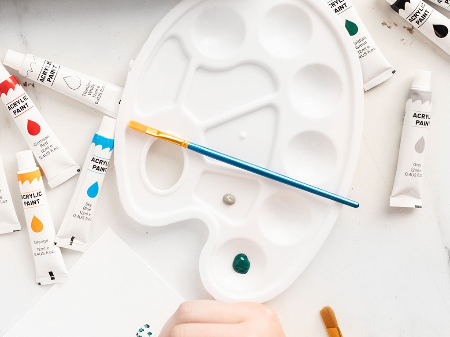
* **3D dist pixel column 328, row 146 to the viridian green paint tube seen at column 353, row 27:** 0.086 m
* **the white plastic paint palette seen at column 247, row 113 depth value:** 0.574 m
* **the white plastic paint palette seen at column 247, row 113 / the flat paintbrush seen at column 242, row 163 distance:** 0.037 m
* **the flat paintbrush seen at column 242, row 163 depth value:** 0.566 m
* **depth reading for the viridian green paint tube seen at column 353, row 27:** 0.576 m
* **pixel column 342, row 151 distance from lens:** 0.575 m
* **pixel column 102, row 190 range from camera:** 0.587 m
